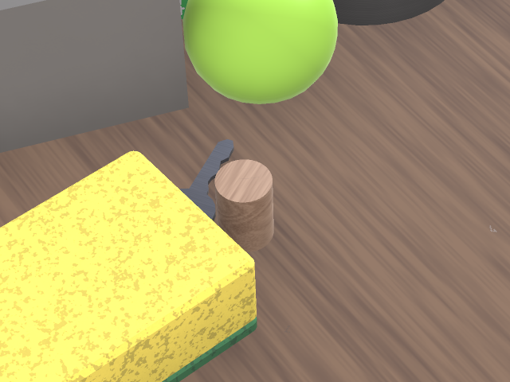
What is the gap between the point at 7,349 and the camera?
1.610 ft

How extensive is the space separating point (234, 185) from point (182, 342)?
0.069 meters

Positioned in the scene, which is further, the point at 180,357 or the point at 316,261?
the point at 316,261

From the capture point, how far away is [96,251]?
1.699ft

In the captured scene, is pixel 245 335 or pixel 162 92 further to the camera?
pixel 162 92

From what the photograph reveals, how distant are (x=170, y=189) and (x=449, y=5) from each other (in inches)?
7.48

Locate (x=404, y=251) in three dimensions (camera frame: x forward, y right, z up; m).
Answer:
(0.566, 0.058, -0.023)

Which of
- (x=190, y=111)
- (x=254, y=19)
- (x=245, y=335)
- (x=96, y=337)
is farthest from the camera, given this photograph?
(x=190, y=111)

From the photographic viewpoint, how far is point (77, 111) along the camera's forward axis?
1.976 ft

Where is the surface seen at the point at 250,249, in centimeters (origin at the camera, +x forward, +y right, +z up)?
(56.6, -0.2, -2.3)

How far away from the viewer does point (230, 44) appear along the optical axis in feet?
1.905

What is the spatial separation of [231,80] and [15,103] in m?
0.087

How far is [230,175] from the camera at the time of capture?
0.554 meters

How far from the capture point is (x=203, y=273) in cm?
51.0

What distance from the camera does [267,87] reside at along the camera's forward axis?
23.23 inches

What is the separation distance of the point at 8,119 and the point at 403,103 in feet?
0.542

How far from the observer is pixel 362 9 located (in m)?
0.645
